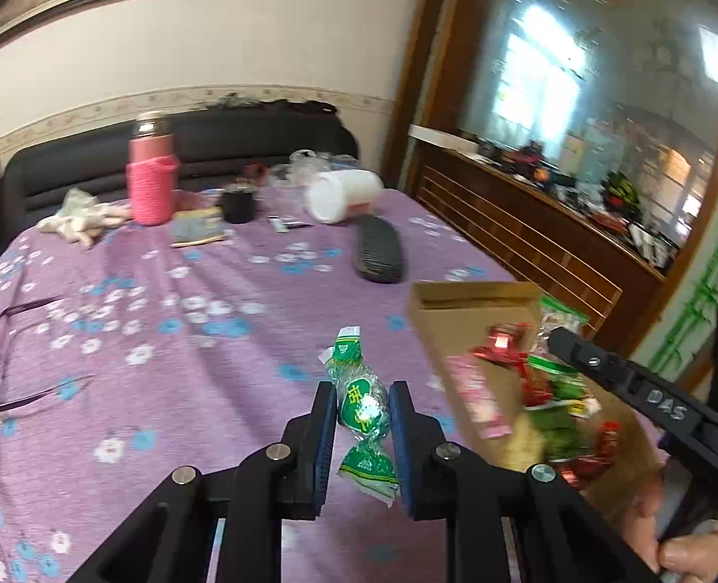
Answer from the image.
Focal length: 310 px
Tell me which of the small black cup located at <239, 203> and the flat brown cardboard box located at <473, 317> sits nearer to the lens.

The flat brown cardboard box, by the look of it.

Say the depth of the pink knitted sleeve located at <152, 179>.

Approximately 15.3 inches.

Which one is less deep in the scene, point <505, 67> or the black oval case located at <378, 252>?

The closer one is the black oval case located at <378, 252>.

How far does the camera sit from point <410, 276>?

Estimated at 16.7 inches.

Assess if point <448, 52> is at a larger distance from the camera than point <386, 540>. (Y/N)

Y

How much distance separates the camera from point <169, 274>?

The camera is 13.0 inches from point <169, 274>.

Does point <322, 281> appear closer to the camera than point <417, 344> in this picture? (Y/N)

N

